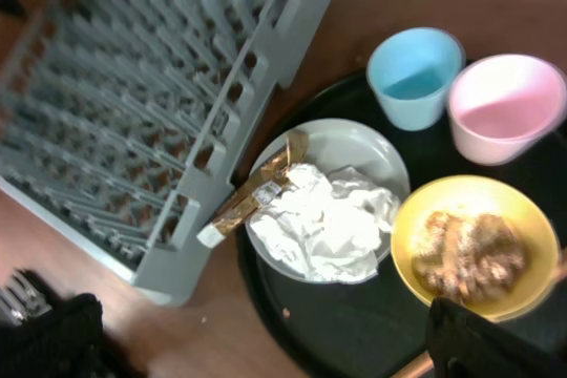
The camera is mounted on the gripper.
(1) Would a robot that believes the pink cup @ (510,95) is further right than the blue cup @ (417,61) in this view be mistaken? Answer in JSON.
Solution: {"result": "no"}
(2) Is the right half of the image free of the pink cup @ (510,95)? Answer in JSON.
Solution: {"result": "no"}
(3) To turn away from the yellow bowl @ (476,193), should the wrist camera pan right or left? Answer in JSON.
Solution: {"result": "left"}
